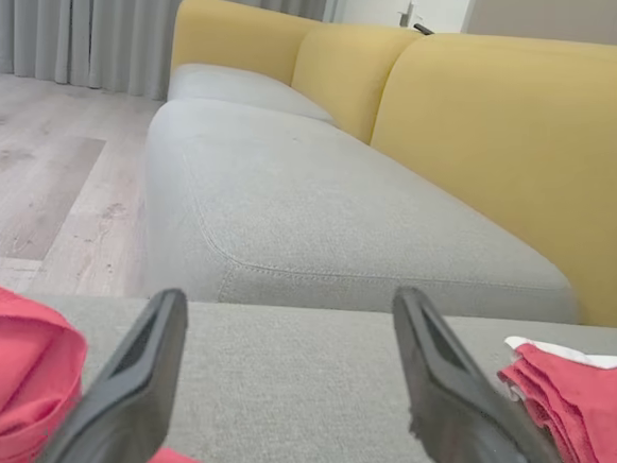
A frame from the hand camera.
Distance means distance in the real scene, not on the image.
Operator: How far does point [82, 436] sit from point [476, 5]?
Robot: 200.1 cm
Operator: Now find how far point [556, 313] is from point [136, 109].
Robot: 270.9 cm
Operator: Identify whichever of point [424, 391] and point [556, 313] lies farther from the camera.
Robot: point [556, 313]
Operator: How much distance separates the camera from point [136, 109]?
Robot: 295.4 cm
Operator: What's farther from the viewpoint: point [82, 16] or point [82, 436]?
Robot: point [82, 16]
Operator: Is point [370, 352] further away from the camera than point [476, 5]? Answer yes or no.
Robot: no
